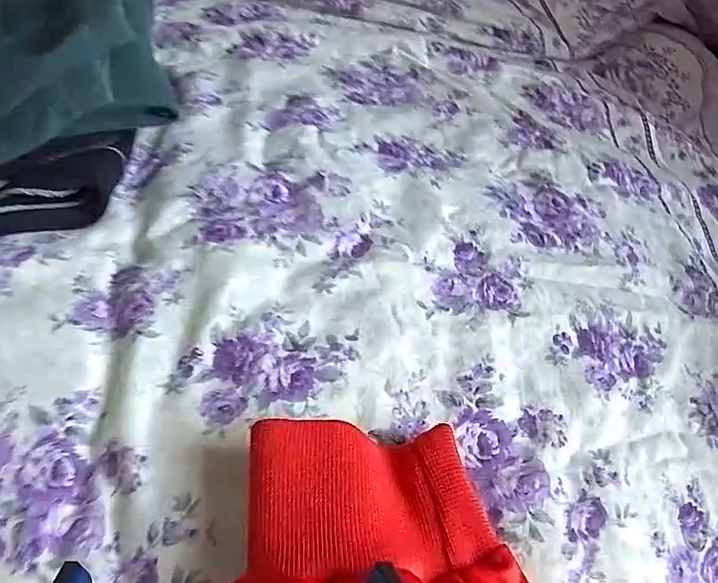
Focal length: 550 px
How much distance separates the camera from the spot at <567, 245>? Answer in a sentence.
It's roughly 28.6cm from the lens.

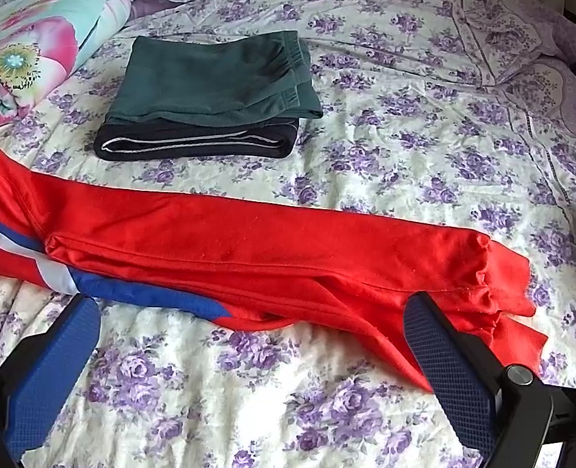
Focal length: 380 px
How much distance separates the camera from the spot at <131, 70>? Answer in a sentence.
It's roughly 45.8cm from the lens.

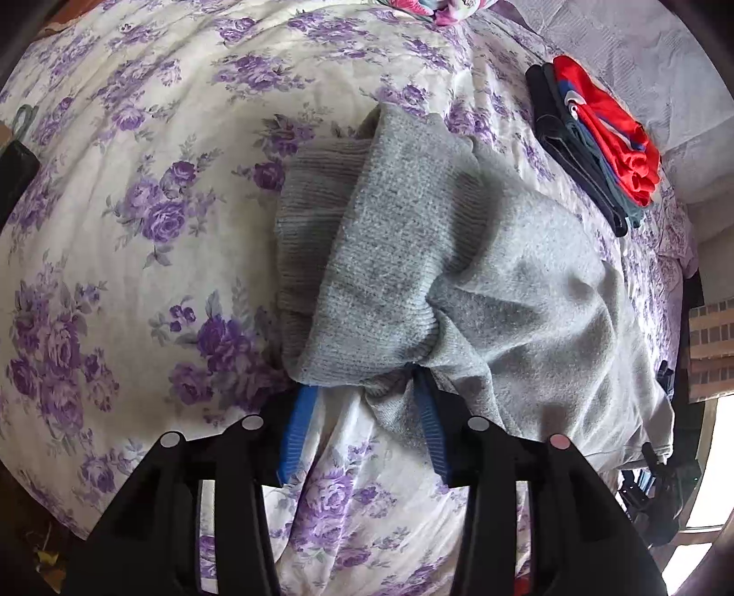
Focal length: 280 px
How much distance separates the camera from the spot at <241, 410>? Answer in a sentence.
It's roughly 9.2cm from the lens.

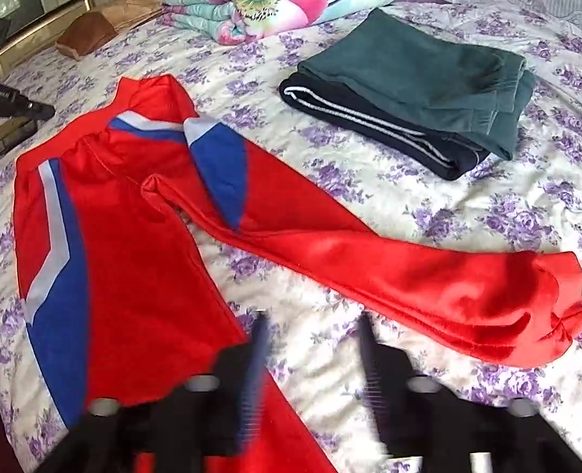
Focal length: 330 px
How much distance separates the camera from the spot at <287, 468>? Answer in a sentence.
It's roughly 16.4cm from the lens.

